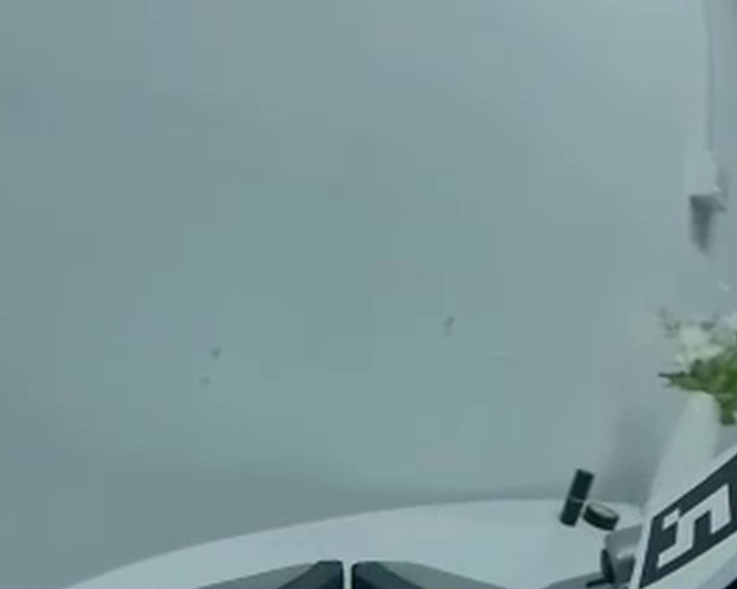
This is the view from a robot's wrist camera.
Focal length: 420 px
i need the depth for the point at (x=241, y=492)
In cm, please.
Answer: 36.6 centimeters.
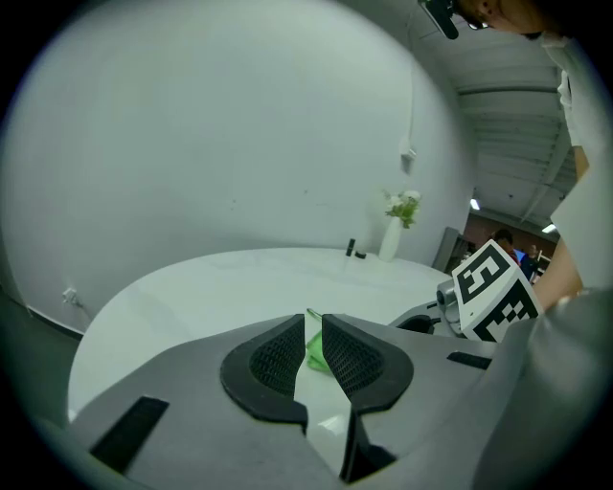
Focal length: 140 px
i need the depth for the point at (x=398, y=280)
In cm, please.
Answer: 45.1 centimeters.
